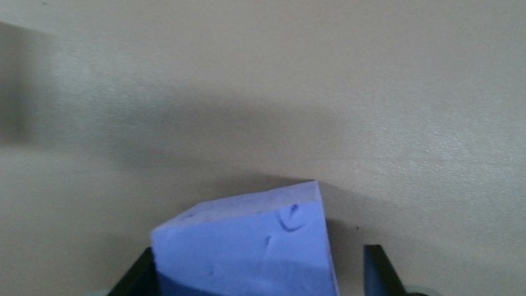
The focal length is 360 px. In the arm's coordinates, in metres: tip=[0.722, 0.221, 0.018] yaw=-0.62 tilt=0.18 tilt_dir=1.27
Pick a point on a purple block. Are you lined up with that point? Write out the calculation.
Purple block: at (244, 265)
Where the gripper would land: (265, 253)
Offset right in the image ~ -0.003 m
Offset up in the image ~ 0.008 m (measured parallel to the ground, though from here the point appears below the landing spot)
Image right, in the arm's axes = (cos(yaw), sin(yaw)) = (cos(-0.62), sin(-0.62)) = (0.814, -0.581)
Image up, in the arm's axes = (-sin(yaw), cos(yaw)) = (0.581, 0.814)
Move = offset right * image right + offset up * image up = -0.003 * (0.814, -0.581) + 0.008 * (0.581, 0.814) = (0.002, 0.008) m
New position = tip + move = (0.722, 0.221) + (0.002, 0.008) = (0.724, 0.229) m
Length of the move = sqrt(0.002**2 + 0.008**2) = 0.008 m
Lined up (within 0.02 m)? 0.008 < 0.02, so yes
